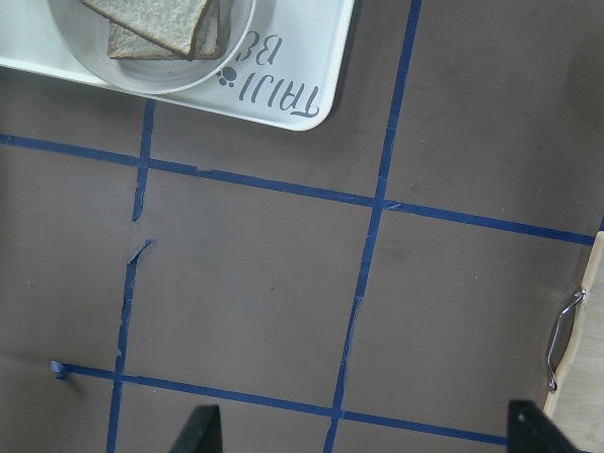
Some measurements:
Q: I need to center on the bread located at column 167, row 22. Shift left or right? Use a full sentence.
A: To reach the bread located at column 167, row 22, the hand has to go left.
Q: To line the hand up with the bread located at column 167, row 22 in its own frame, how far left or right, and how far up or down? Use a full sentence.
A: In the tool frame, pointing the fingers straight at the bread located at column 167, row 22 calls for a shift of 15.5 centimeters left and 23.1 centimeters up.
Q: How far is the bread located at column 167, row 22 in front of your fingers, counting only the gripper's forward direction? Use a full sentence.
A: In the gripper's forward direction, the gap from the tips to the bread located at column 167, row 22 measures 28.1 centimeters.
